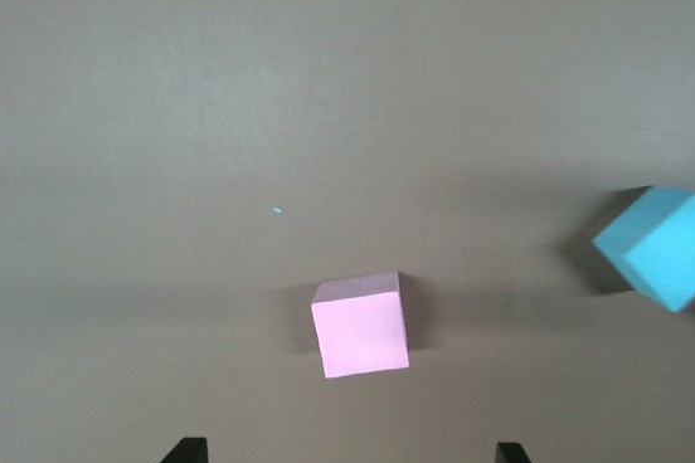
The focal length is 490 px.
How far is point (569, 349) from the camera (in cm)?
41.5
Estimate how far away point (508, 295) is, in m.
0.403
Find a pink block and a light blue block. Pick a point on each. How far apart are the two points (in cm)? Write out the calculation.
Pink block: pixel (358, 313), depth ≈ 34.7 cm
Light blue block: pixel (669, 244), depth ≈ 33.0 cm
Offset across the image ≈ 21.8 cm
Depth offset = 34.7 - 33.0 = 1.7 cm
Total distance = √(offset across the image² + depth offset²) = √(21.8² + 1.7²) = 21.9 cm
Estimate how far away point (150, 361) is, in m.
0.426
